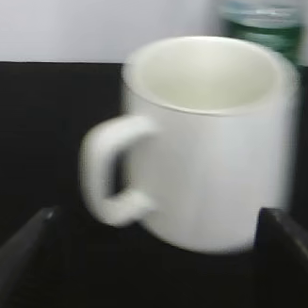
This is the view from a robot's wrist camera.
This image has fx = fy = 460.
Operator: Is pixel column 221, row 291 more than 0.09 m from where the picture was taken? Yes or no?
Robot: Yes.
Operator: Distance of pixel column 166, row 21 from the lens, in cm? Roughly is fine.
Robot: 41 cm.
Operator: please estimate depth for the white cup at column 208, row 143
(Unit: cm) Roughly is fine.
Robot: 20 cm.
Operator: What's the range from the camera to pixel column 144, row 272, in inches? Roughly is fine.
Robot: 9 in.
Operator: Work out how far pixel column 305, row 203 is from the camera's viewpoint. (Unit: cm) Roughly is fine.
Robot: 28 cm.
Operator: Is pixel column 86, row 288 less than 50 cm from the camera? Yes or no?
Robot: Yes.
